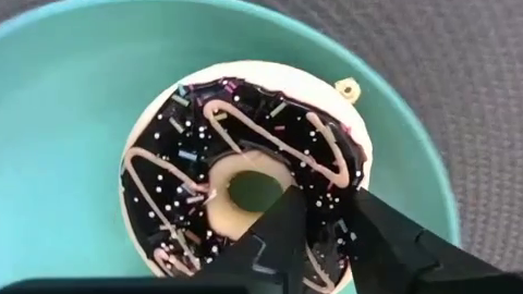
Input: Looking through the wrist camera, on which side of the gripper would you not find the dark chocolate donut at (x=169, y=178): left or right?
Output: right
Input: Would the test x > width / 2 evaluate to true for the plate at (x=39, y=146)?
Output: no
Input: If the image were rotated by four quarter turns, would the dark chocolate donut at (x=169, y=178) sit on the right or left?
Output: left
